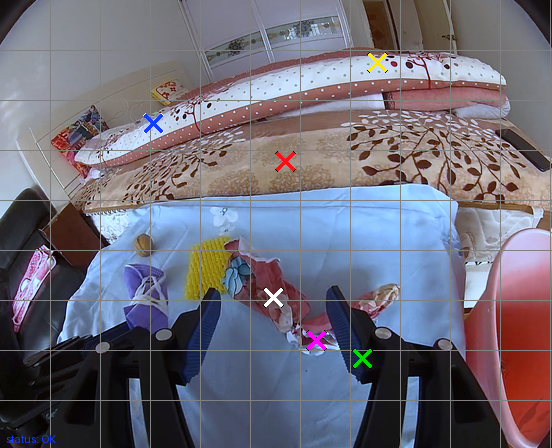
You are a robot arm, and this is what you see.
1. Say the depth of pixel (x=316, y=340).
around 5.9 in
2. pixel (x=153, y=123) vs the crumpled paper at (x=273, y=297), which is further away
pixel (x=153, y=123)
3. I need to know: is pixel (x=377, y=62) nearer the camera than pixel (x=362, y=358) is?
no
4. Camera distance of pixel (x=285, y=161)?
around 14.3 in
